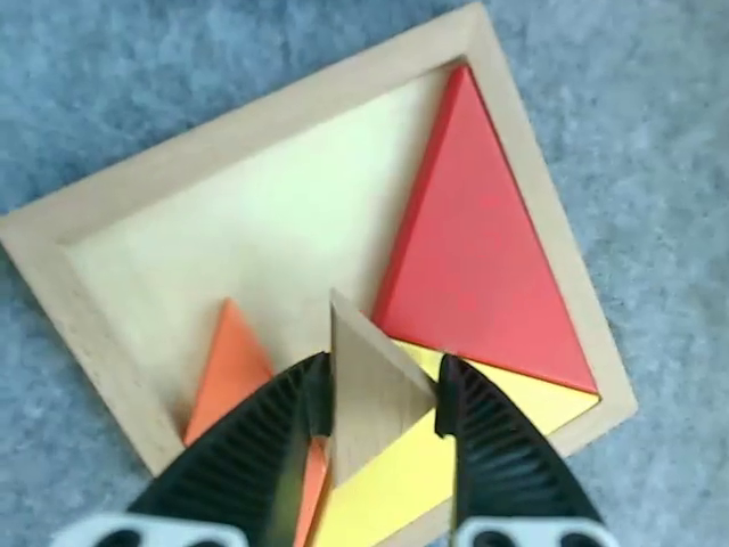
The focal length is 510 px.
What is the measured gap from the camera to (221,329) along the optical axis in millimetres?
117

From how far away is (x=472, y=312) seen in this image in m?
0.132

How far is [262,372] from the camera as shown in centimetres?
12.1

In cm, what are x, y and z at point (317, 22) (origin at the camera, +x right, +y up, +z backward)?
(-1.5, 6.1, -12.4)

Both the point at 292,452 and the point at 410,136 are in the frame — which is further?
the point at 410,136

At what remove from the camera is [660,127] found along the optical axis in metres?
0.152

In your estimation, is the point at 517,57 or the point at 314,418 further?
the point at 517,57

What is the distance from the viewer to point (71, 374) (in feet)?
0.391

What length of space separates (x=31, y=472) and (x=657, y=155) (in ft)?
0.608

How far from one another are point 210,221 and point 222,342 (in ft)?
0.094

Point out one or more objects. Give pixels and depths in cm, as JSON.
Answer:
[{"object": "red triangle", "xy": [478, 262], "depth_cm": 13.1}, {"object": "pale triangle", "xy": [370, 399], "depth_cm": 11.2}, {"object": "yellow triangle", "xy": [387, 484], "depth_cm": 13.2}]

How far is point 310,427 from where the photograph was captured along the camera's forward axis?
0.351ft

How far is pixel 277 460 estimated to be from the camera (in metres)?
0.087

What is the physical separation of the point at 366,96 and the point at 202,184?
0.044m

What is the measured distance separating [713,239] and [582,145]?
5.6 cm

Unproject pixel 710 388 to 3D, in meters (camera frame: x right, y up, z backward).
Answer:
(0.108, -0.037, -0.168)

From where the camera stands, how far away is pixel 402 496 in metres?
0.133

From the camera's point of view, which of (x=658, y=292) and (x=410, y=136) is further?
(x=658, y=292)
